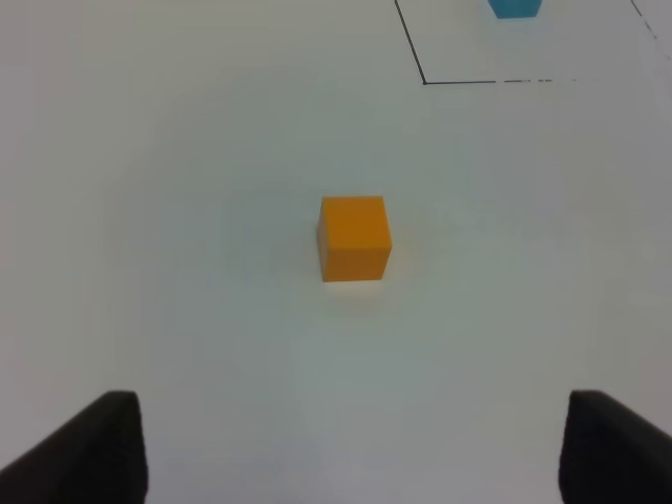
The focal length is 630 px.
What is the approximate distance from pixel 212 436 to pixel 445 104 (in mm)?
311

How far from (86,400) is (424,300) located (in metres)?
0.197

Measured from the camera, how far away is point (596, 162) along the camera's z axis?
1.576ft

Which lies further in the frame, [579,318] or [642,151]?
[642,151]

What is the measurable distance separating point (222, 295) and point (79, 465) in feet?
0.915

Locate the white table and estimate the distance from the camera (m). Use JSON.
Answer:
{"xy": [158, 211], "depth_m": 0.408}

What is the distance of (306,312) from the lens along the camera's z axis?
376mm

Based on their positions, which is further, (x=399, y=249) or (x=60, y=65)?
(x=60, y=65)

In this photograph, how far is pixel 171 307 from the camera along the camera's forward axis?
36.7 cm

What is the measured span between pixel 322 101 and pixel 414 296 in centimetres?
18.3

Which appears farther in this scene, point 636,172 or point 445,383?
point 636,172

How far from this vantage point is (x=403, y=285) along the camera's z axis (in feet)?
1.299

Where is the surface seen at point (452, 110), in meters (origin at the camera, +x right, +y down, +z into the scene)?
(0.086, -0.113, 0.498)

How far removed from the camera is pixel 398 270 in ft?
1.320

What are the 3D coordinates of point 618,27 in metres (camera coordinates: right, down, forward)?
(0.253, -0.208, 0.586)

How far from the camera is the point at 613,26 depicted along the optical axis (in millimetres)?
586

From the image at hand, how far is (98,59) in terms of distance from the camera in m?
0.487

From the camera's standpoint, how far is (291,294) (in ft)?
1.255
